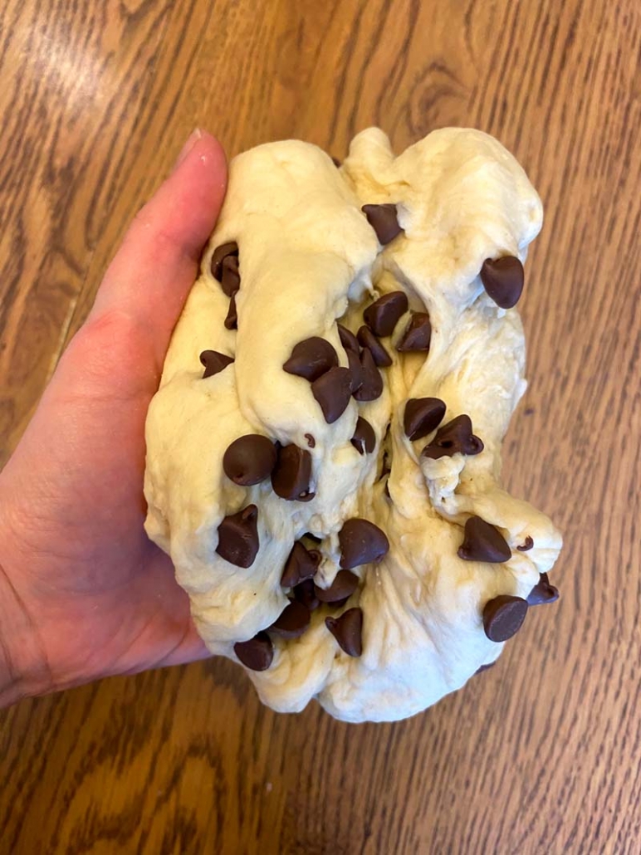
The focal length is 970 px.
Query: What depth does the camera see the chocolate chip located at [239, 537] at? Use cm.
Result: 23.6cm.
